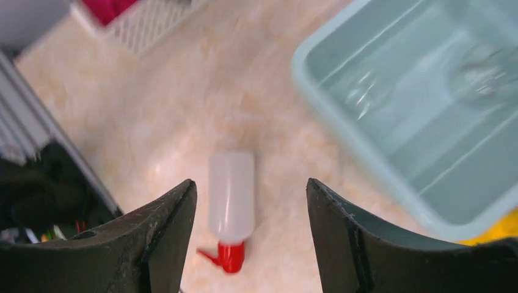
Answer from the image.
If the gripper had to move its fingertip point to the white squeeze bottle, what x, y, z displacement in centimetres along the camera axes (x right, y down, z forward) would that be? (-3.0, 0.9, 17.4)
